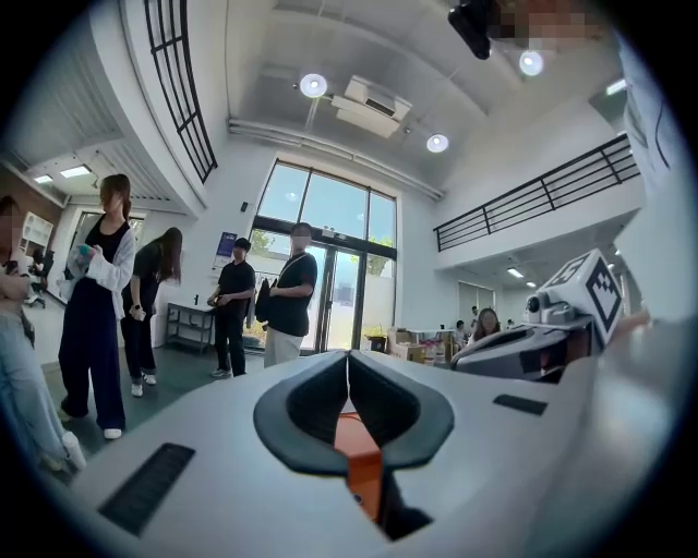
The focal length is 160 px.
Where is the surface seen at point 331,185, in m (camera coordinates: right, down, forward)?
(-0.396, -2.253, 3.835)

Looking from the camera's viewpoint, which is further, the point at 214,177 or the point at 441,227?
the point at 441,227

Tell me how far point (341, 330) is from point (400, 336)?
1.207m

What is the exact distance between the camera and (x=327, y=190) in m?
3.776

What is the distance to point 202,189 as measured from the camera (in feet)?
6.896

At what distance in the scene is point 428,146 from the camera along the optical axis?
3081 mm

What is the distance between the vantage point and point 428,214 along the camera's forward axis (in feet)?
14.702

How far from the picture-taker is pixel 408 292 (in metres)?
3.755

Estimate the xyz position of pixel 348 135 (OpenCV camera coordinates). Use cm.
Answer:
(4.7, -384.4, 372.5)

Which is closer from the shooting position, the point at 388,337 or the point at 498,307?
the point at 388,337

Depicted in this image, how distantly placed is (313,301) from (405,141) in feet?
15.933

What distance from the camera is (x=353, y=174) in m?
3.803

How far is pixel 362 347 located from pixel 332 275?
66.59 inches

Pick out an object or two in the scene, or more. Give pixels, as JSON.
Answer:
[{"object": "orange box", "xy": [356, 449]}]

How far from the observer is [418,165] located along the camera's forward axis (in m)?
4.401

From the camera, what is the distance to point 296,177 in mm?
3521

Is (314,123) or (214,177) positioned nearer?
(214,177)

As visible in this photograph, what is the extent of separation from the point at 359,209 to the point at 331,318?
2.727m
